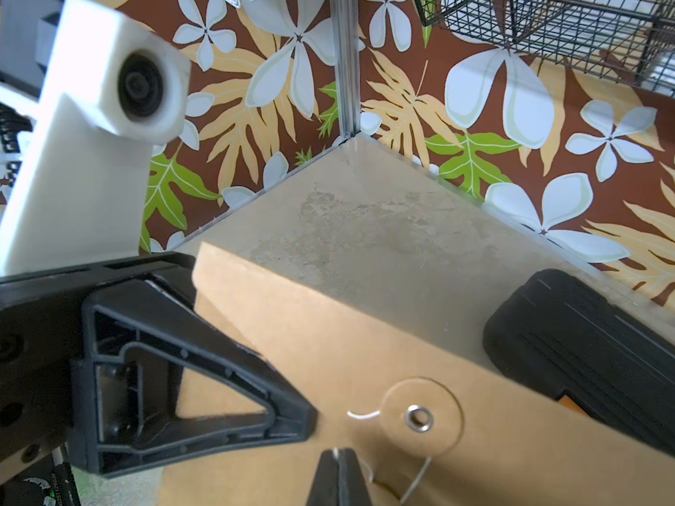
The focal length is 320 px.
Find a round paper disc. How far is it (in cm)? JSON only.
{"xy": [395, 420], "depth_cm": 9.9}
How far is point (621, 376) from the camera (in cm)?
34.3
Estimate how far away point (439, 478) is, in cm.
10.0
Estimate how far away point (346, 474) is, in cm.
8.2
